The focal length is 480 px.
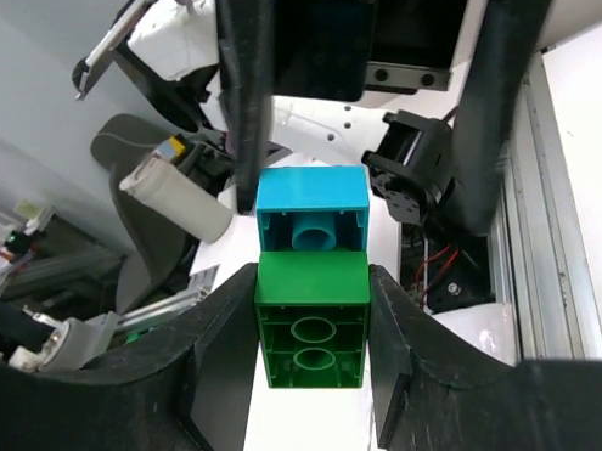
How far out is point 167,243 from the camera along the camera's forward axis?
6.955 feet

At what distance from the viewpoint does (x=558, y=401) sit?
0.031 m

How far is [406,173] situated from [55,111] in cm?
262.3

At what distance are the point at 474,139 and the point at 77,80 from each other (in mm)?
863

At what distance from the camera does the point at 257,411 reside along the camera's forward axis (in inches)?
23.13

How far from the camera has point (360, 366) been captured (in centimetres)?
14.7

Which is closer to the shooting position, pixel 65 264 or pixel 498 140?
pixel 498 140

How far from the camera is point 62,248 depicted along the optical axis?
2731 millimetres

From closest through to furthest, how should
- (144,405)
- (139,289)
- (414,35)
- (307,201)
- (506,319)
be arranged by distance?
(144,405) → (307,201) → (414,35) → (506,319) → (139,289)

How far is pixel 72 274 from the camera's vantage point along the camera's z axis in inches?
108.97

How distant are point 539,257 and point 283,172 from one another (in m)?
0.379

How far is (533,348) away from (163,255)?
1841 millimetres

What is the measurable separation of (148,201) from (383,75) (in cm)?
70.2

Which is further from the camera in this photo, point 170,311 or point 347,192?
point 170,311

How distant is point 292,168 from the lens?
0.464 ft

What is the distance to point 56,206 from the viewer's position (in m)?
2.732

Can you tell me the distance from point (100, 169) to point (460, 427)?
9.597ft

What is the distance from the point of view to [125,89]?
271.8 cm

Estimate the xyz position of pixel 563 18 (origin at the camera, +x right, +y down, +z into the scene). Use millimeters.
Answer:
(342, -270, 590)

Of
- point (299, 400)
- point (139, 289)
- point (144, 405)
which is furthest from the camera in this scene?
point (139, 289)

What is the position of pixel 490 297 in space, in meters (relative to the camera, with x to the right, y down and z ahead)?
(0.178, 0.067, 0.438)

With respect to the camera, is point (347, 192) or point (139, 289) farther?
point (139, 289)

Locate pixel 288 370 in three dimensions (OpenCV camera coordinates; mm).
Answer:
(-4, 46, 153)
